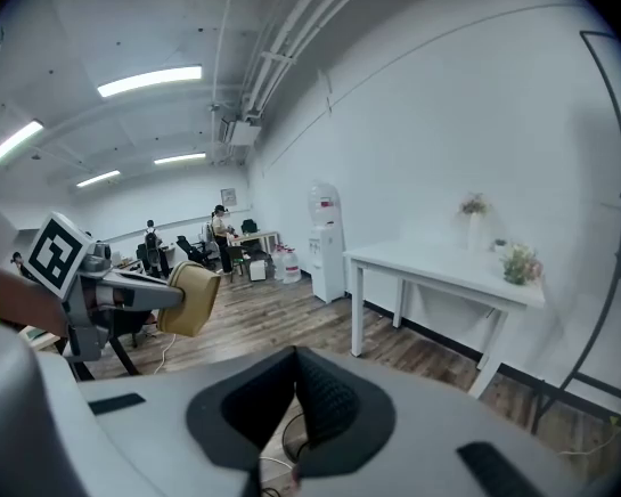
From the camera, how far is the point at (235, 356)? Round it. 4 feet
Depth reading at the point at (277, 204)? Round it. 11 feet
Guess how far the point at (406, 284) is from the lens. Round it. 4 feet
